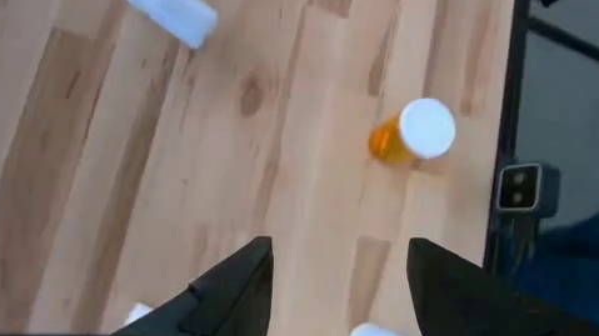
If this photo were mirrored horizontally, on which side of the gripper would the orange vial appear, left or right?
[1] right [2] left

[2]

Sharing only one half of the picture, left or right, which half would mostly leave out the orange vial?
[1] left [2] right

[1]

